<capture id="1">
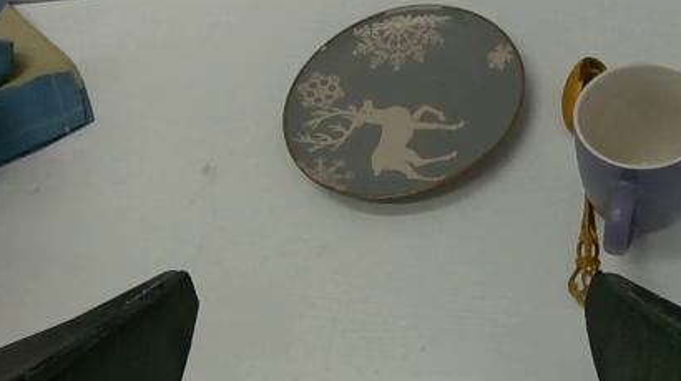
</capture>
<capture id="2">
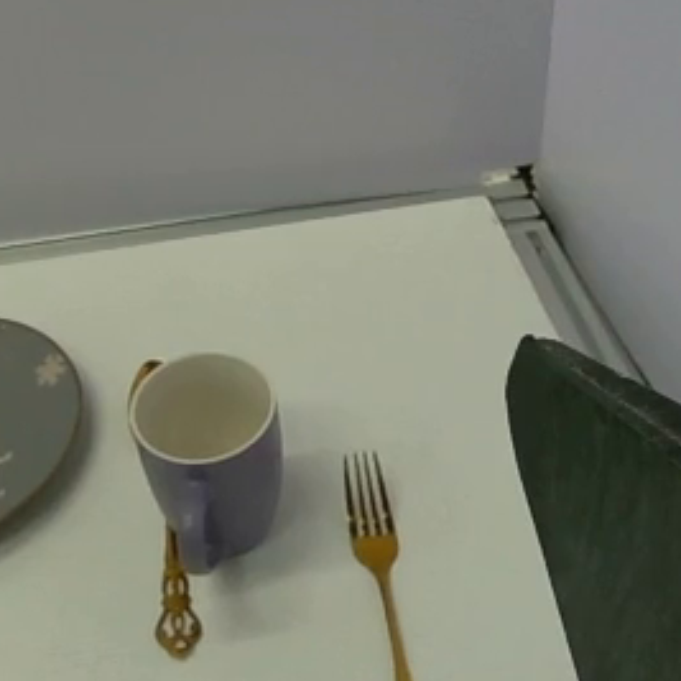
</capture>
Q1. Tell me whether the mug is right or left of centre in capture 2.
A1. left

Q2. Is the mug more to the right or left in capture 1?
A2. right

